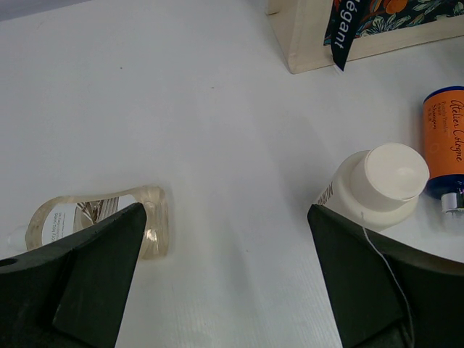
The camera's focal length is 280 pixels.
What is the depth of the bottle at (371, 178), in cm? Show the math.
Physical size ≈ 6.7 cm
Edge pixels: (341, 164), (417, 201)
Size in pixels = √((417 − 341)² + (201 − 164)²) = 85 px
Distance from the camera = focal length × physical size ÷ size in pixels = 280 × 6.7 ÷ 85 = 22.1 cm
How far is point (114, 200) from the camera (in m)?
0.328
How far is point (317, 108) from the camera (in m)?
0.411
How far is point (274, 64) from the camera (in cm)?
44.6
